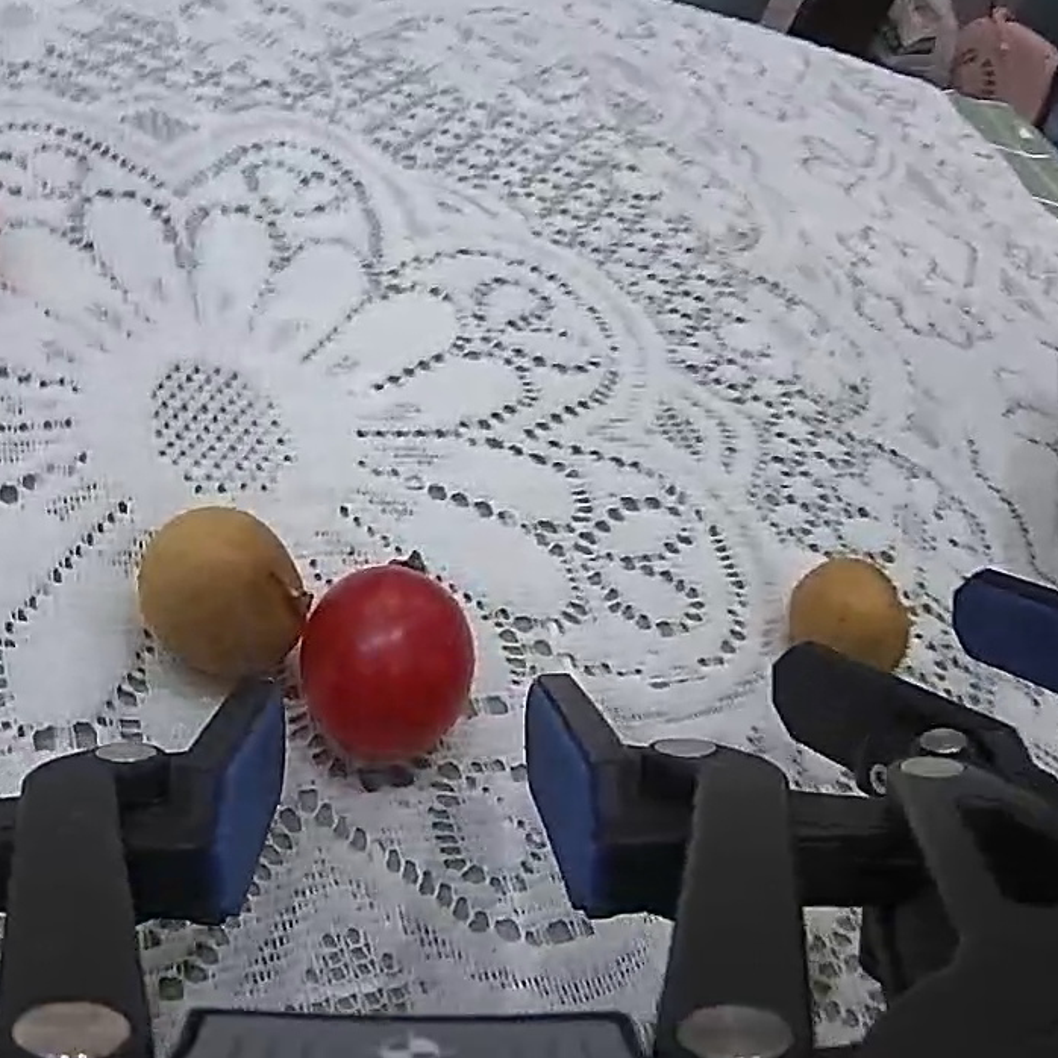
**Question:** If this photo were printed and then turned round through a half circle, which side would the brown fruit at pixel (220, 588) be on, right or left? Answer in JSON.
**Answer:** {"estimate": "right"}

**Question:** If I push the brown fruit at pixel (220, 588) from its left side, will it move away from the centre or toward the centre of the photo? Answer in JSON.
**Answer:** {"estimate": "toward the centre"}

